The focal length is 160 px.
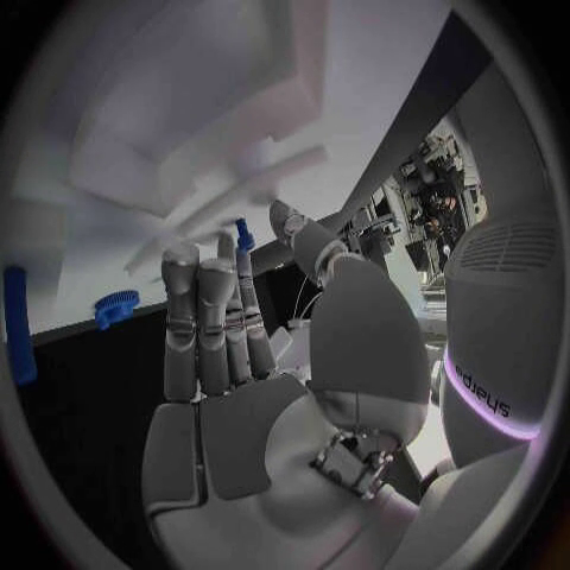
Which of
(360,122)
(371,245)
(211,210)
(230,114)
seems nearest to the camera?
(230,114)

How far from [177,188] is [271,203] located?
74mm

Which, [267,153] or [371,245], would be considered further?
[371,245]

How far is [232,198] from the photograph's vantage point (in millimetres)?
94

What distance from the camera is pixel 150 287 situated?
0.178 meters

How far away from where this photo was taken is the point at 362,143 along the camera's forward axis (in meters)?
0.085

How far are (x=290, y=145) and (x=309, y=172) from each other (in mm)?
34

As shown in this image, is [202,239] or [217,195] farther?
[202,239]

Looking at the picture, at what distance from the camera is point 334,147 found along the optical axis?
0.276ft

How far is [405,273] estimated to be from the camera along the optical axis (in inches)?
94.08

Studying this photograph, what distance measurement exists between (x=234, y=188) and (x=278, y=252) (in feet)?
0.958

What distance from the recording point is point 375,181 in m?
0.170

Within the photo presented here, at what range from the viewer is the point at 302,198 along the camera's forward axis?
0.458 ft

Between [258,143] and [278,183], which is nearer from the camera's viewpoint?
[258,143]

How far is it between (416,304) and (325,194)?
11.163 feet

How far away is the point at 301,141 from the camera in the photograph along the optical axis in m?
0.072

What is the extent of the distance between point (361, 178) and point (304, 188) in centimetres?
8.4

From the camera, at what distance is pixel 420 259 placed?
85.90 inches

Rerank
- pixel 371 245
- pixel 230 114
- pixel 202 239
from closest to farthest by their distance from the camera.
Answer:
pixel 230 114
pixel 202 239
pixel 371 245

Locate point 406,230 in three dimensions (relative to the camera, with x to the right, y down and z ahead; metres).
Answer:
(2.279, -0.761, 2.299)

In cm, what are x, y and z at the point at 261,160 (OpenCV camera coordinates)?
(-1.0, -5.2, 7.5)

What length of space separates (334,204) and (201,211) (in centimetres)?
16.7

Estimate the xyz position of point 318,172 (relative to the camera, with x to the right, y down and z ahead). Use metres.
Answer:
(0.028, -0.066, 0.106)
